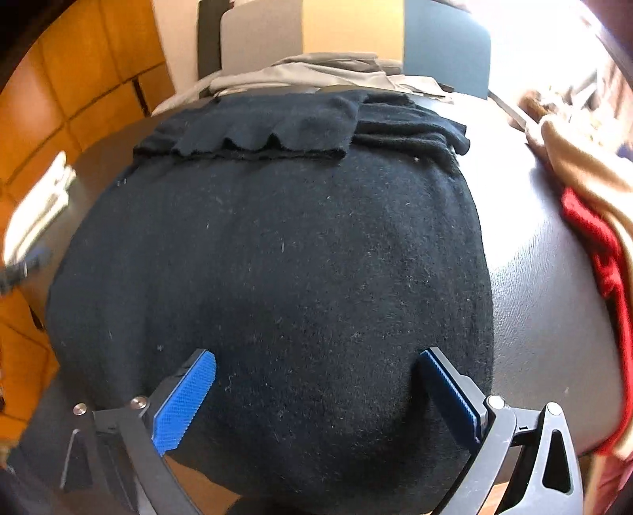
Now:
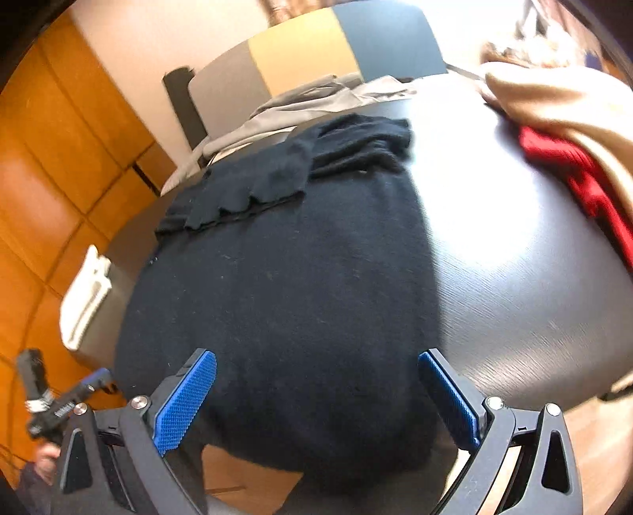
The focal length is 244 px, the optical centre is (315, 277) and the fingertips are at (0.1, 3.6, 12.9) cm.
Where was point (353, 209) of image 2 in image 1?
[401, 196]
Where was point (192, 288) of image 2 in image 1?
[163, 228]
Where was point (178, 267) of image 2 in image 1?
[149, 196]
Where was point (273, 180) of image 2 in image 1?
[305, 127]
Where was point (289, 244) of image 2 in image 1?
[312, 209]
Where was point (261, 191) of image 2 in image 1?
[286, 134]
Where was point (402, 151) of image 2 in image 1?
[455, 155]
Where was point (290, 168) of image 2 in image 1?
[330, 122]
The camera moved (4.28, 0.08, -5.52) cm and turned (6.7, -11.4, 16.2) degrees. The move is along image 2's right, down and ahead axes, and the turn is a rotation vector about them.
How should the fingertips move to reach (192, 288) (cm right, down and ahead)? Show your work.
Same point in image 1: (163, 228)
Lens distortion: too large to triangulate
Depth ≈ 23.0 cm
Right of the camera ≈ -12.7 cm
Down from the camera ≈ 1.2 cm
From the fingertips = (right, down, depth) - fingertips = (-12.7, 1.2, 23.0) - (0.1, 3.6, 12.9) = (-12.8, -2.4, 10.1) cm
Would closing now pinch that exact spot? no
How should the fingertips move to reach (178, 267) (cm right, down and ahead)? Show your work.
Same point in image 1: (149, 196)
Lens distortion: too large to triangulate
Depth ≈ 27.0 cm
Right of the camera ≈ -17.1 cm
Down from the camera ≈ -1.2 cm
From the fingertips = (right, down, depth) - fingertips = (-17.1, -1.2, 27.0) - (0.1, 3.6, 12.9) = (-17.2, -4.8, 14.1) cm
Would closing now pinch that exact spot? no
